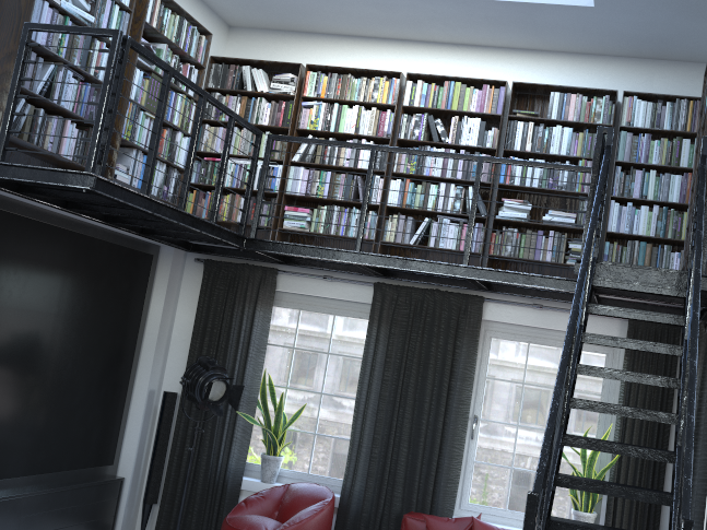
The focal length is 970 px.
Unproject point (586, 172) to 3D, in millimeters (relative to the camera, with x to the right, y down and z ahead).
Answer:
(1689, -674, 6906)

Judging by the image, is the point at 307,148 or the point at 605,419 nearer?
the point at 605,419

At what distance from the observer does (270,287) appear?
8.35 m

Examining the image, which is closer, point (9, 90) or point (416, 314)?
point (9, 90)

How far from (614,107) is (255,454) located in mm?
4187

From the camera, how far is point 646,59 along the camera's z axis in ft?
25.6

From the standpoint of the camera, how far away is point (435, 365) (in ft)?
25.8

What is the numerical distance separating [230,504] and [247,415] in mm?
758

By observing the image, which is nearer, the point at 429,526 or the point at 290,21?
the point at 429,526

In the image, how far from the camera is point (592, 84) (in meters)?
7.90

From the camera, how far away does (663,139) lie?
24.4ft

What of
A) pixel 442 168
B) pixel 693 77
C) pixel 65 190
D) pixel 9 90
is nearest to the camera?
pixel 9 90

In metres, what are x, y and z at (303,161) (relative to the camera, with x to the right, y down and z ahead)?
(-0.42, -0.88, 8.25)

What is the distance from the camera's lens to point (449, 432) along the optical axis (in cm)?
773

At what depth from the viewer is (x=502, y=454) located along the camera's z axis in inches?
310

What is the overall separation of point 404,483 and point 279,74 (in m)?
3.63

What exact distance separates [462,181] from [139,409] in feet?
10.9

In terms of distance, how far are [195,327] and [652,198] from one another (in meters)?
4.00

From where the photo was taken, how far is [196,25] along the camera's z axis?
7781mm

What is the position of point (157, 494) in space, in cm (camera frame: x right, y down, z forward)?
(-162, 191, 831)

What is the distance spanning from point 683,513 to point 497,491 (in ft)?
14.3

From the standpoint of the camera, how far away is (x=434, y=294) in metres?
7.94

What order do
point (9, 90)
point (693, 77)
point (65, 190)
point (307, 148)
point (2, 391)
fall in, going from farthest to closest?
point (307, 148)
point (693, 77)
point (2, 391)
point (65, 190)
point (9, 90)
